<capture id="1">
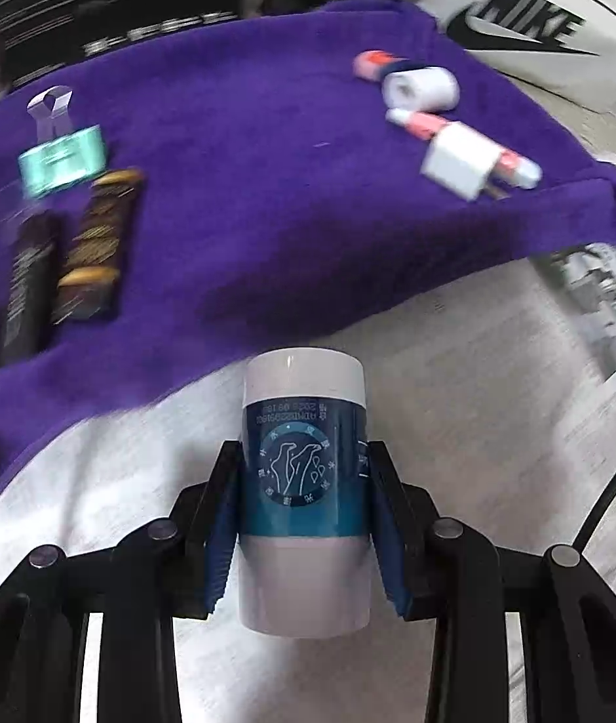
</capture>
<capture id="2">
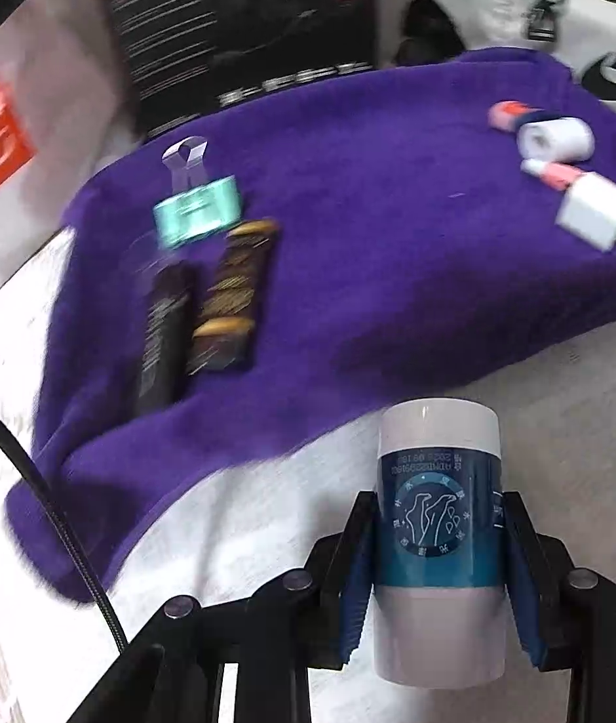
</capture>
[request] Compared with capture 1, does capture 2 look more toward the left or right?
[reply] Left
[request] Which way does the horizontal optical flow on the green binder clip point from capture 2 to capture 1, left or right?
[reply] Left
